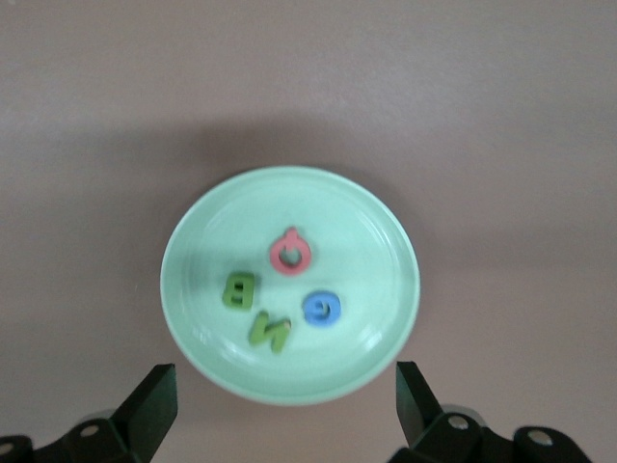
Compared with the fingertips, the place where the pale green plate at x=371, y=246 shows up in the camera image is higher.
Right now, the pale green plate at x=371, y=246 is 15 centimeters from the gripper tips.
